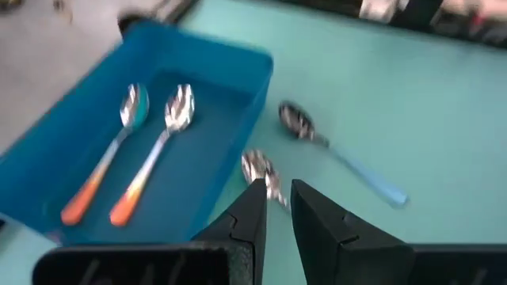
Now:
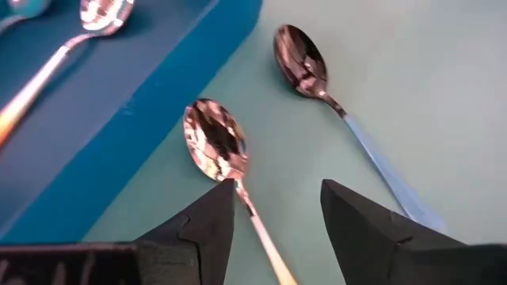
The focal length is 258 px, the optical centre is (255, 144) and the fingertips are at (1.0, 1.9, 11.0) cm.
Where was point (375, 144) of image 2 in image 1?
[353, 159]
